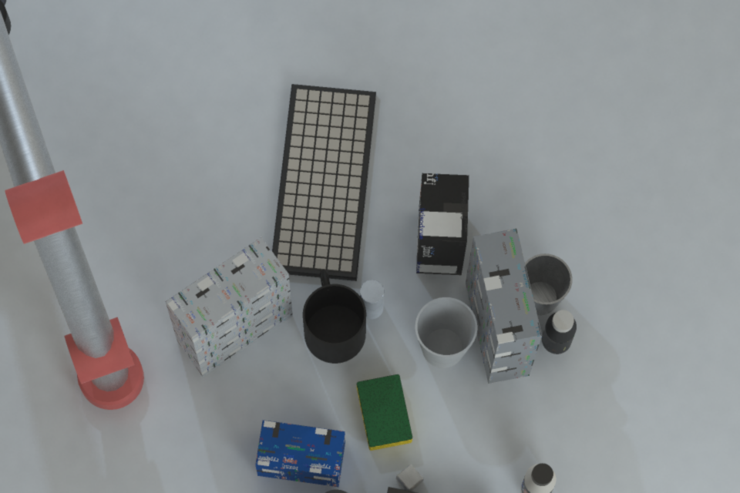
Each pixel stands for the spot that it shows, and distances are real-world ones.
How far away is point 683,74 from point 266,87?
642 millimetres

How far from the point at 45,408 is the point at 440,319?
1.941ft

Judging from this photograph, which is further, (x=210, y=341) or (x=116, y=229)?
(x=116, y=229)

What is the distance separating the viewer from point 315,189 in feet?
10.398

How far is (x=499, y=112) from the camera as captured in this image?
3.229 m

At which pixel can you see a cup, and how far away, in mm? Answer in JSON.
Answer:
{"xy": [445, 331], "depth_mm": 3116}

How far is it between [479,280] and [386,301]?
214 mm

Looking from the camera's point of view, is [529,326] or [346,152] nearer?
[529,326]

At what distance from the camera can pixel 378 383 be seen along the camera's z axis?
10.056 feet

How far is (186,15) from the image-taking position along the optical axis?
10.743 feet

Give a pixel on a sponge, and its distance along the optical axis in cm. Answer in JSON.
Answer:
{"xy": [384, 412], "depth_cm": 305.2}

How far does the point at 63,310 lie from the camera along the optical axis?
9.264 ft

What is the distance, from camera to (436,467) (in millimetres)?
3057

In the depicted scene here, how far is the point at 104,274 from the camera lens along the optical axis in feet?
10.314

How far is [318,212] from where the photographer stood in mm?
3158

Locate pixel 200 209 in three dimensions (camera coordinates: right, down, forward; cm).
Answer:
(-25.6, -5.6, 317.7)

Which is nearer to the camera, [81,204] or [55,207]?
[55,207]

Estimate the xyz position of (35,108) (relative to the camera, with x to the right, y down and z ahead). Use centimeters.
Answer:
(-51.0, -21.0, 322.4)

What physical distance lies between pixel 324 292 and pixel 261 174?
0.245 meters
